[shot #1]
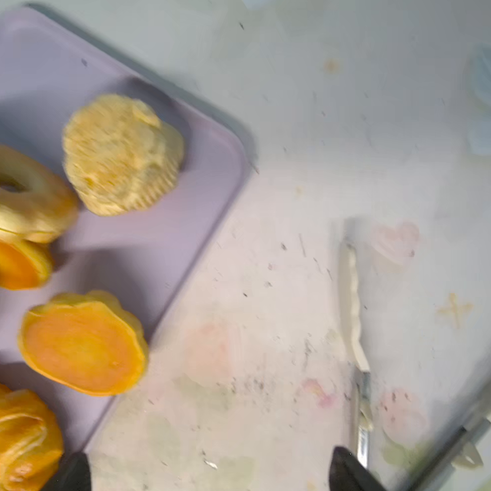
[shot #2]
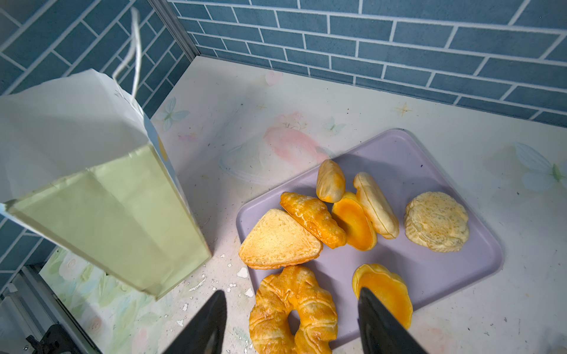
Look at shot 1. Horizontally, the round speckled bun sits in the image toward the left.
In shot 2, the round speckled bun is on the right.
